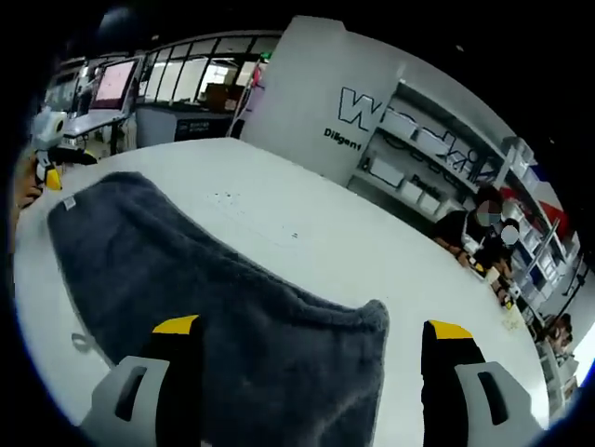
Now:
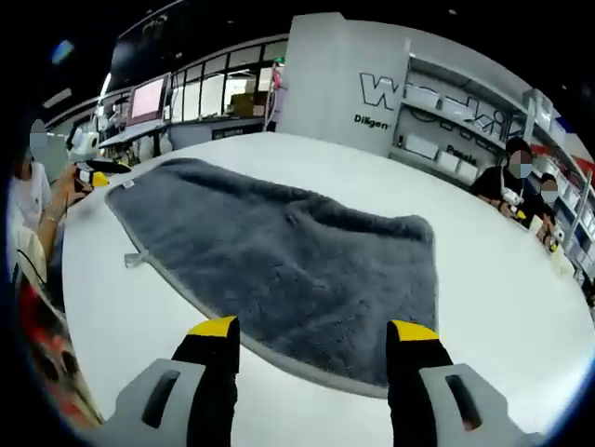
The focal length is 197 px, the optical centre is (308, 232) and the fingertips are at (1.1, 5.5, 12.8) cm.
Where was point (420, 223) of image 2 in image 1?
[377, 313]
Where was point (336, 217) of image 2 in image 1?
[290, 316]
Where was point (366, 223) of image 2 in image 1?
[322, 320]
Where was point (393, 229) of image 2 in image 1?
[349, 324]
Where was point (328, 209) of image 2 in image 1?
[283, 307]
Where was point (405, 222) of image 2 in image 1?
[362, 315]
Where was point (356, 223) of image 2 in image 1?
[311, 321]
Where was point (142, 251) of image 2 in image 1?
[85, 329]
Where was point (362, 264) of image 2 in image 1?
[309, 372]
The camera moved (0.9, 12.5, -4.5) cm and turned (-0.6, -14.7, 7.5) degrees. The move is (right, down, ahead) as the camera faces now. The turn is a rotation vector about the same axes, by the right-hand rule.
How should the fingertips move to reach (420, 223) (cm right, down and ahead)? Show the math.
Same point in image 1: (377, 313)
Lens distortion: too large to triangulate
Estimated depth ~ 29.4 cm
Right of the camera ~ 18.9 cm
Down from the camera ~ -1.6 cm
From the fingertips = (right, down, depth) - fingertips = (18.9, -1.6, 29.4) - (1.1, 5.5, 12.8) = (17.8, -7.1, 16.6) cm
Is that point where the fingertips would close? no
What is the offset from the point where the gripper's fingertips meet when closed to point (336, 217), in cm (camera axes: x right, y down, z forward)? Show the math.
Same point in image 1: (290, 316)
Lens distortion: small
Corrected for the turn = (290, 316) rotated by (0.6, 14.7, -7.5) degrees = (352, 313)
Disparity in y = 313 - 217 = 96 px
Pixels from centre = 313 - 232 = 81 px
Depth = (focal length * move down - pixels from centre * move ahead) / disparity = (197 * 12.5 - 81 * (-4.5)) / 96 = (2462.5 - (-364.5)) / 96 = 2827 / 96 = 29.4 cm
Right of the camera = (x - centre x) * depth / focal length = (336 - 308) * 29.4 / 197 = 4.2 cm
Down from the camera = (y - centre y) * depth / focal length = (217 - 232) * 29.4 / 197 = -2.2 cm
From the fingertips = (right, down, depth) - fingertips = (4.2, -2.2, 29.4) - (1.1, 5.5, 12.8) = (3.1, -7.7, 16.6) cm
Is that point where the fingertips would close? no
